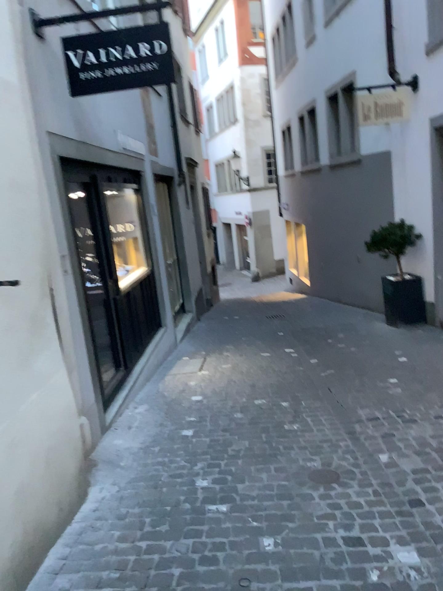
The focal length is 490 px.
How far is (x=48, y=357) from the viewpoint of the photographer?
7.86 feet

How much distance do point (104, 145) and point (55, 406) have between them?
296 cm

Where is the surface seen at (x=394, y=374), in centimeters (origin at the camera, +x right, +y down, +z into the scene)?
(166, 81, 469)

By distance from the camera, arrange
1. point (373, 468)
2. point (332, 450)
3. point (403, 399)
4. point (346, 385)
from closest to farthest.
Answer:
point (373, 468)
point (332, 450)
point (403, 399)
point (346, 385)

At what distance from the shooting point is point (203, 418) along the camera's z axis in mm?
3963

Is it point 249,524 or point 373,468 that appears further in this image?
point 373,468

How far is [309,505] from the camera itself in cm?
250

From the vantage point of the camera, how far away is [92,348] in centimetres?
385

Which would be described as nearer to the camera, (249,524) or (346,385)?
(249,524)

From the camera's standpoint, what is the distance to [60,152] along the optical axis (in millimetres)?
3600

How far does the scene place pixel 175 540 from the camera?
227 centimetres

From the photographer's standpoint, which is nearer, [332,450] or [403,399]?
[332,450]

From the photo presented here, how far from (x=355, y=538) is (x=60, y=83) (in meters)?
3.41

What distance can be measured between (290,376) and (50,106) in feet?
10.7

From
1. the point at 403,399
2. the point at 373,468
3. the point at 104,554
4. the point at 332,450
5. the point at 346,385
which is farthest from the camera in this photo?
the point at 346,385

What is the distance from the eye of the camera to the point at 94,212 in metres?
4.41

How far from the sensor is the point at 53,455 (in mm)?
2342

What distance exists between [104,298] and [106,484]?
1.96 meters

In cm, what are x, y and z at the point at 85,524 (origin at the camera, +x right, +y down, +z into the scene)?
(-68, 118, 247)

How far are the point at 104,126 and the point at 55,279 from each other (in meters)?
2.28

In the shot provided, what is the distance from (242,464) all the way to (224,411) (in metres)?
1.06

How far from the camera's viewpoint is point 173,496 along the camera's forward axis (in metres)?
2.69

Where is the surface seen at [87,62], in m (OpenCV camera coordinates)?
(-0.90, -1.54, 3.34)
